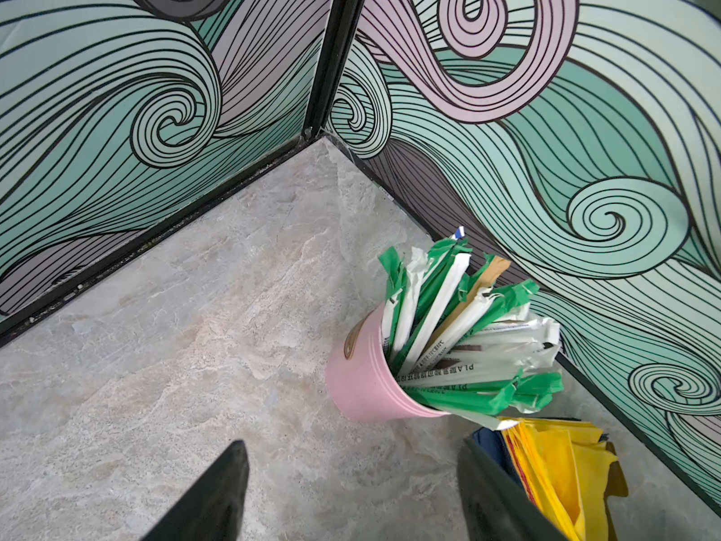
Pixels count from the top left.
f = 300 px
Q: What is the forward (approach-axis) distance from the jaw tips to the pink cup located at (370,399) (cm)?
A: 14.4 cm
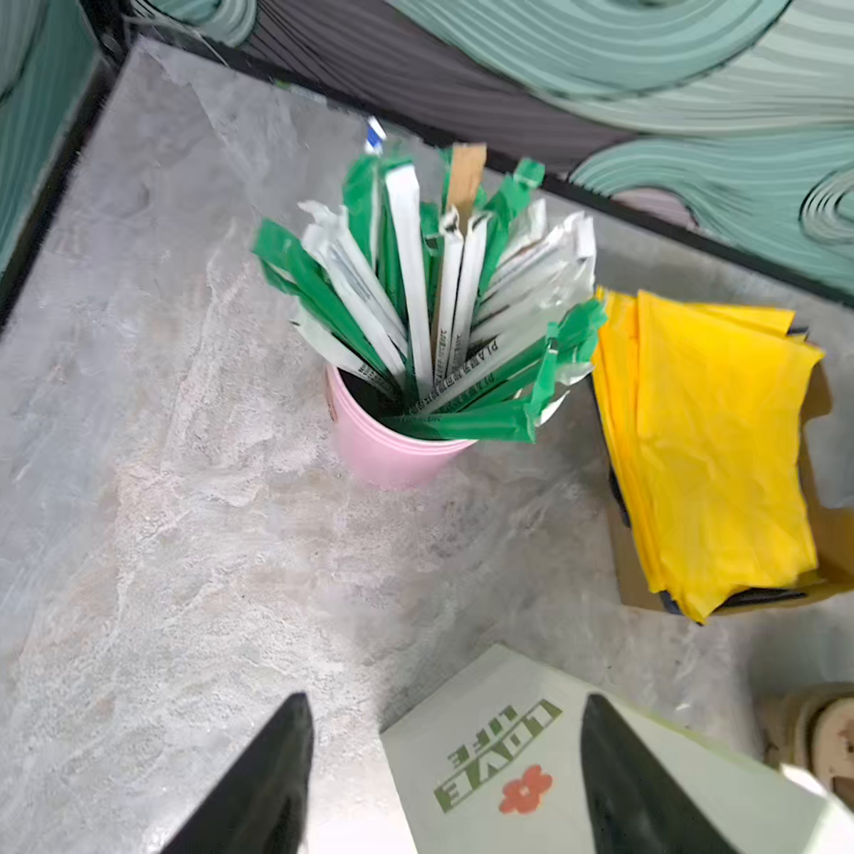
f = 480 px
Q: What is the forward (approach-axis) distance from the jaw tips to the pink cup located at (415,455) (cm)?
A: 16.8 cm
